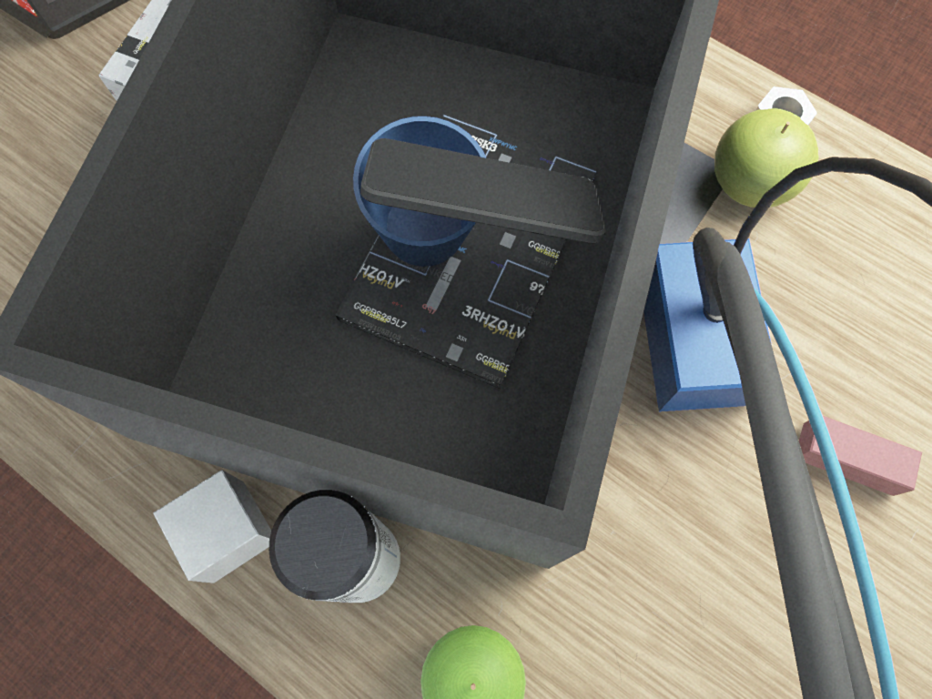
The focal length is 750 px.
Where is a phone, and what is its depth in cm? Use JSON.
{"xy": [482, 190], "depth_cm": 43.2}
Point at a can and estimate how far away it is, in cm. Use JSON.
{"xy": [332, 549], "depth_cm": 36.3}
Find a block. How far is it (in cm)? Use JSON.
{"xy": [866, 457], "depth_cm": 48.2}
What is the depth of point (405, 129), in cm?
48.0
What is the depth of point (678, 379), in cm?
47.0
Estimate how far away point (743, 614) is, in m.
0.477
